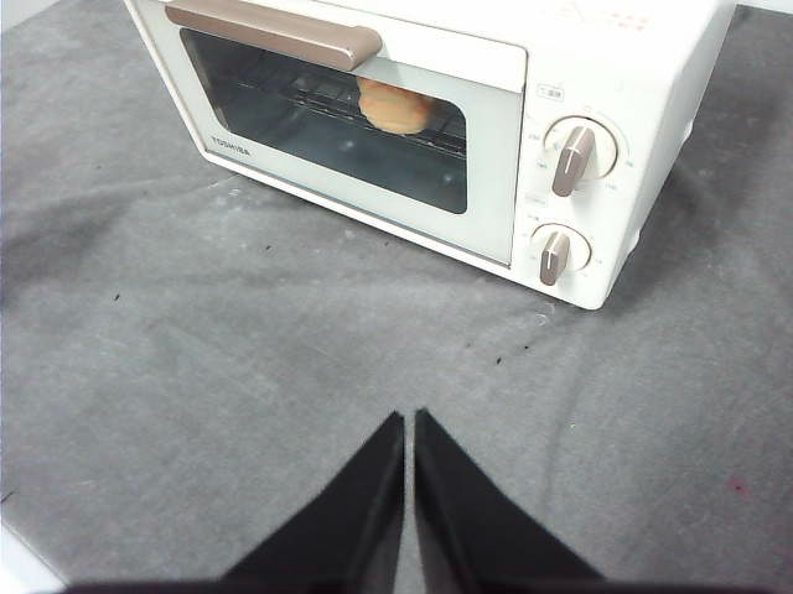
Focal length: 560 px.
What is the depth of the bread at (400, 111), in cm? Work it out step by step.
Actual size ≈ 4.8 cm
Edges: (360, 100), (428, 119)
Size in the image = √((428 − 360)² + (119 − 100)²) = 71 px
Depth = focal length × actual size ÷ size in the image = 560 × 4.8 ÷ 71 = 37.9 cm
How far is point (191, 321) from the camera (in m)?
0.43
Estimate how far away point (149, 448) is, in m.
0.37
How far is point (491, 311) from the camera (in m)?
0.41
